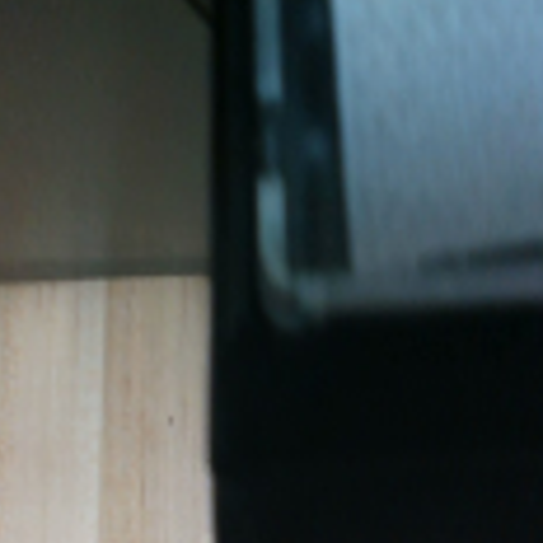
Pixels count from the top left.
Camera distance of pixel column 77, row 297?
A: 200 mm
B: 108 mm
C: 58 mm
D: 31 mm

A: 200 mm

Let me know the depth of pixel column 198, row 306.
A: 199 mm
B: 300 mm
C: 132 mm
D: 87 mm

A: 199 mm

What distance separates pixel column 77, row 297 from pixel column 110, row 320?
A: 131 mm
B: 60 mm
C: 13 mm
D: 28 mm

C: 13 mm

